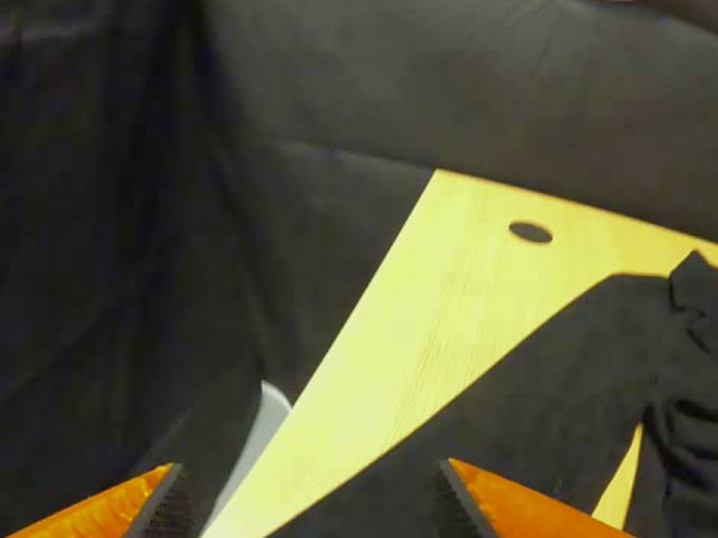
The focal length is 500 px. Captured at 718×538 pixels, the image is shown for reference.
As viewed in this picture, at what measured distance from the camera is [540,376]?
0.311 meters

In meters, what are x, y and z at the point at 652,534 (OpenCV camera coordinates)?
(0.170, 0.168, 0.198)

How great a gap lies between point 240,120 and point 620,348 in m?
0.675

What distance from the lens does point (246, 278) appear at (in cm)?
90.0

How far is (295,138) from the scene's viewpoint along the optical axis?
74.6cm

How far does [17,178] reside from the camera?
14.08 inches

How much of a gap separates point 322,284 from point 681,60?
0.731 m

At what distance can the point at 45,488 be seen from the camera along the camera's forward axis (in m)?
0.427

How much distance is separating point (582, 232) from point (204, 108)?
2.068ft

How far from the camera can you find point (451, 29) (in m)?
0.589

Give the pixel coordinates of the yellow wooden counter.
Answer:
(441,305)

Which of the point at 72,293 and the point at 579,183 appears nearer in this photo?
the point at 72,293

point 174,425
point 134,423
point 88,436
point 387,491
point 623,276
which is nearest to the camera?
point 387,491

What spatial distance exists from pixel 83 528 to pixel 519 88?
27.43 inches

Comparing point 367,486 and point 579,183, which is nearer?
point 367,486

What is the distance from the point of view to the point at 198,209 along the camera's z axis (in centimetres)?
73.7

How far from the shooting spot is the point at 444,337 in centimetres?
34.4

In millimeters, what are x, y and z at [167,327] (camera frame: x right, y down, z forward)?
(-284, 100, 681)
